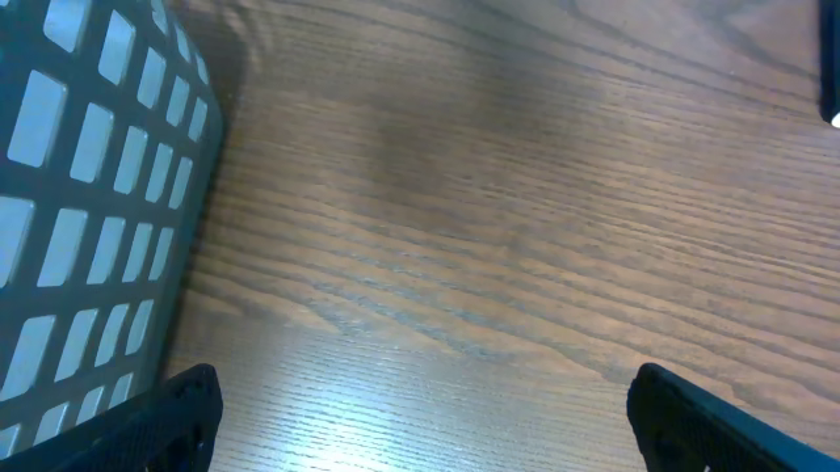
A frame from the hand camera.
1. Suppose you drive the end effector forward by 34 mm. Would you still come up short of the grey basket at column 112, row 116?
yes
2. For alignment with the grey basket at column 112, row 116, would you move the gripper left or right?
left
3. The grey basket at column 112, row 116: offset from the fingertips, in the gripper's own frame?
left by 110 mm / up by 45 mm / forward by 82 mm
